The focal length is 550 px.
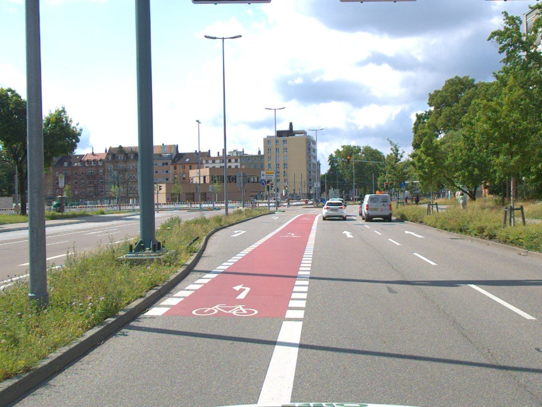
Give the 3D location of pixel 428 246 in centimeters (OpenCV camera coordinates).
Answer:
(519, 134, 1784)

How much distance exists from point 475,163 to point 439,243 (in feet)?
87.6

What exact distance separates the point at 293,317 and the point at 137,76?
7281 millimetres

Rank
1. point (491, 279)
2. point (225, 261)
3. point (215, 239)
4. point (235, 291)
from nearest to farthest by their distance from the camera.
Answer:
point (235, 291), point (491, 279), point (225, 261), point (215, 239)

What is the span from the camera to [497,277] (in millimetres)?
10514

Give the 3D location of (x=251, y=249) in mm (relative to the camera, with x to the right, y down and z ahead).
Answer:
(-617, 1345, 17019)

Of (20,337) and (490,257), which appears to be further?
(490,257)

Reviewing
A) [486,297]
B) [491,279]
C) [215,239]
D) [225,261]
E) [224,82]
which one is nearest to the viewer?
[486,297]

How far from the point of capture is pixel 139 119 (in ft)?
40.1

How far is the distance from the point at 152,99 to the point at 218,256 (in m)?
4.52

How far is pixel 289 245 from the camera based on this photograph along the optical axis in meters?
18.6

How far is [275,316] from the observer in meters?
7.17

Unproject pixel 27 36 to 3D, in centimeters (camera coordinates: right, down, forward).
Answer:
(-306, -200, 703)

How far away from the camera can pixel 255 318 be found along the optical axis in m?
7.12

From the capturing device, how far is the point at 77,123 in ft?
176

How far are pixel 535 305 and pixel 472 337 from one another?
7.44 ft

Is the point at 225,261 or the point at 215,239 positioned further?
the point at 215,239

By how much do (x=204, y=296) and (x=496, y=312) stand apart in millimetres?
4332

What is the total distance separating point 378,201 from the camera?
3794 cm

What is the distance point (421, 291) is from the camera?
29.7ft

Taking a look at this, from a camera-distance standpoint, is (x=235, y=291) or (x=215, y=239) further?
(x=215, y=239)

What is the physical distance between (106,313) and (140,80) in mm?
6973

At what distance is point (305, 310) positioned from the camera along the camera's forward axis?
745cm
